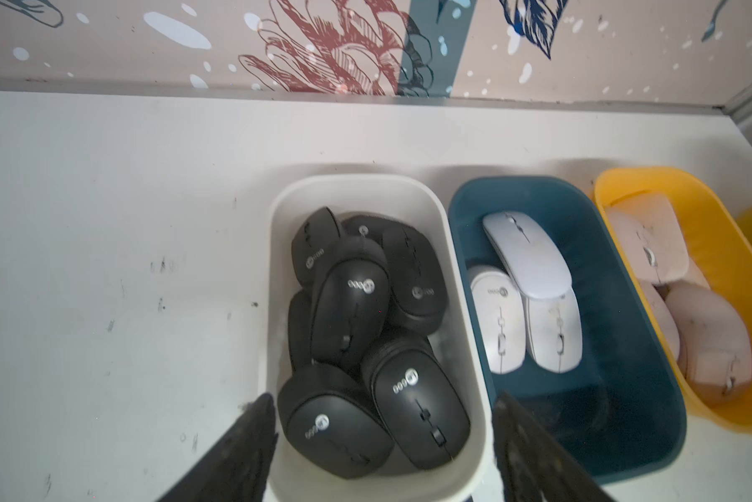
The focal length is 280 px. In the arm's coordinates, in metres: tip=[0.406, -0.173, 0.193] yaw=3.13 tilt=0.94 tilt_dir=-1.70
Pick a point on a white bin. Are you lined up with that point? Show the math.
White bin: at (374, 186)
Where the gripper would land, going straight down: (355, 399)
Gap right in the picture ≈ 0.012 m
Gap up in the picture ≈ 0.178 m
Picture right, in the arm's axes = (cos(yaw), sin(yaw)) = (cos(3.13), sin(3.13)) = (-1.000, 0.012)
Picture up, in the arm's axes = (-sin(yaw), cos(yaw)) = (-0.012, -1.000)
Move = gap right * picture right + gap up * picture up = 0.012 * (-1.000, 0.012) + 0.178 * (-0.012, -1.000) = (-0.014, -0.178) m
Goal = tip + move = (0.406, -0.173) + (-0.014, -0.178) = (0.392, -0.351) m
Distance to move = sqrt((-0.014)^2 + (-0.178)^2) = 0.179 m
Lined up (within 0.02 m)? 0.179 >= 0.02, so no
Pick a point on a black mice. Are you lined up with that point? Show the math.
Black mice: at (350, 304)
Where the gripper would land, going straight down: (355, 399)
Gap right in the picture ≈ -0.009 m
Gap up in the picture ≈ 0.059 m
Picture right, in the arm's axes = (cos(yaw), sin(yaw)) = (cos(3.13), sin(3.13)) = (-1.000, 0.012)
Picture up, in the arm's axes = (-sin(yaw), cos(yaw)) = (-0.012, -1.000)
Move = gap right * picture right + gap up * picture up = -0.009 * (-1.000, 0.012) + 0.059 * (-0.012, -1.000) = (0.008, -0.059) m
Goal = tip + move = (0.406, -0.173) + (0.008, -0.059) = (0.414, -0.232) m
Distance to move = sqrt(0.008^2 + (-0.059)^2) = 0.060 m
Lined up (within 0.02 m)? 0.060 >= 0.02, so no
